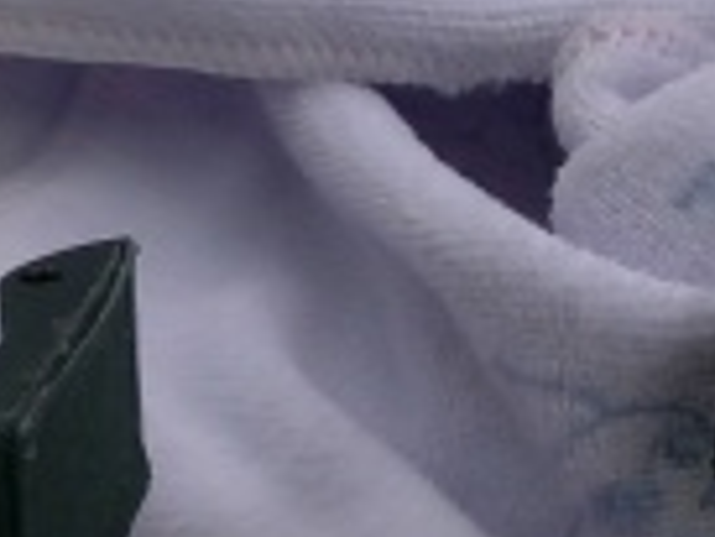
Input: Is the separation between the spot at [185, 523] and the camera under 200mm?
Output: Yep
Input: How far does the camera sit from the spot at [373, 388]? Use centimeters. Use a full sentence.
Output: In this image, the depth of the spot at [373, 388] is roughly 12.6cm.
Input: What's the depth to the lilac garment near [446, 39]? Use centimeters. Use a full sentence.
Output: Along the camera's viewing axis, the lilac garment near [446, 39] is 14.3cm out.
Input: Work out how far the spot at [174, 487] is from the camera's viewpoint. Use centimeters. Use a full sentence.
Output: The z-distance from the camera to the spot at [174, 487] is 11.0cm.
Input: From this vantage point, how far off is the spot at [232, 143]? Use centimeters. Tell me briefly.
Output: The spot at [232, 143] lies at roughly 15.1cm from the camera.
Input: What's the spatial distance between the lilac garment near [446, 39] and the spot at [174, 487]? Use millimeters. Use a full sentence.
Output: The direct distance between the lilac garment near [446, 39] and the spot at [174, 487] works out to 67mm.
